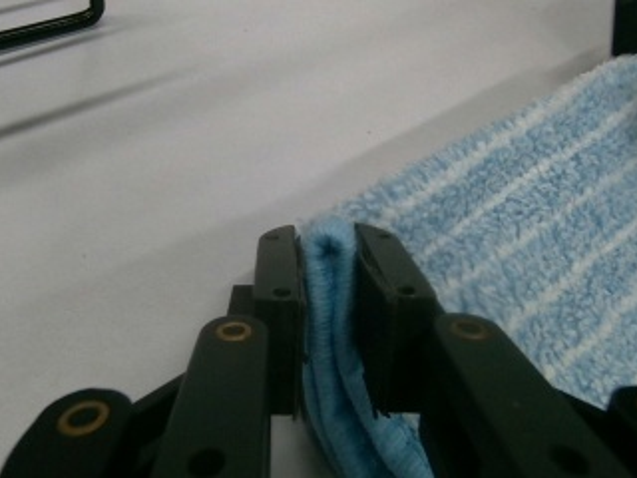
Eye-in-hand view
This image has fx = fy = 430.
What's nearer the camera in this picture, the towel at (554, 247) or point (417, 369)? Use a full sentence.
In the depth comparison of the towel at (554, 247) and point (417, 369), the closer one is point (417, 369).
What's nearer the camera in this picture, point (426, 182) or point (383, 361)? Use a full sentence.
In the depth comparison of point (426, 182) and point (383, 361), the closer one is point (383, 361).
What's nearer the camera in this picture, point (377, 78) or point (150, 86)? Use a full sentence.
In the depth comparison of point (377, 78) and point (150, 86), the closer one is point (150, 86).
What's nearer the camera in this picture, point (618, 120) or point (219, 337)? Use a full sentence.
In the depth comparison of point (618, 120) and point (219, 337), the closer one is point (219, 337).
